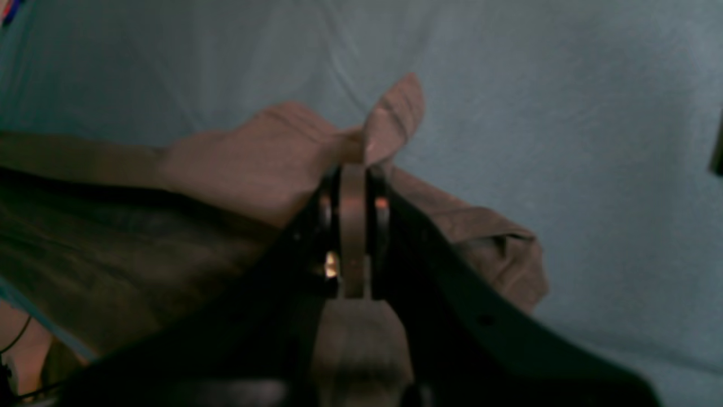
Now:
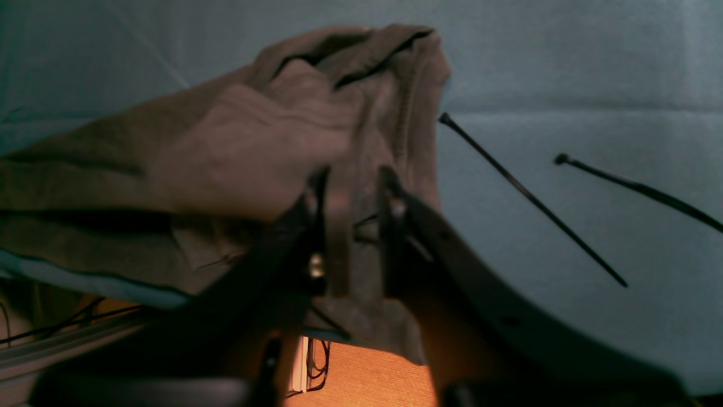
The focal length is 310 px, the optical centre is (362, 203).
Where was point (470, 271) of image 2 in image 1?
on the gripper
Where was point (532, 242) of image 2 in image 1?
out of view
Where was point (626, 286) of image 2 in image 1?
out of view
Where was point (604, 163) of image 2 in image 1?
out of view
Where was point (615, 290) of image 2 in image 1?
out of view
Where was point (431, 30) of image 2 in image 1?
[529, 240]
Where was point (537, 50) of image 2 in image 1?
[657, 288]
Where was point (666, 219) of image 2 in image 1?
out of view
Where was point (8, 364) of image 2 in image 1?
out of view
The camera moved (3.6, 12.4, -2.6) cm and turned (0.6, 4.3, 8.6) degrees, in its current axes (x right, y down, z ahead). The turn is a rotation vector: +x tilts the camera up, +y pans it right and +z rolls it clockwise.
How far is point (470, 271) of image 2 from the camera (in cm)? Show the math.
Match in image 1: it moves with the camera, so can't triangulate
Depth ≈ 6.8 cm
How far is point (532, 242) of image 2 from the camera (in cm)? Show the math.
Match in image 1: out of view, so can't triangulate
Depth ≈ 19.6 cm
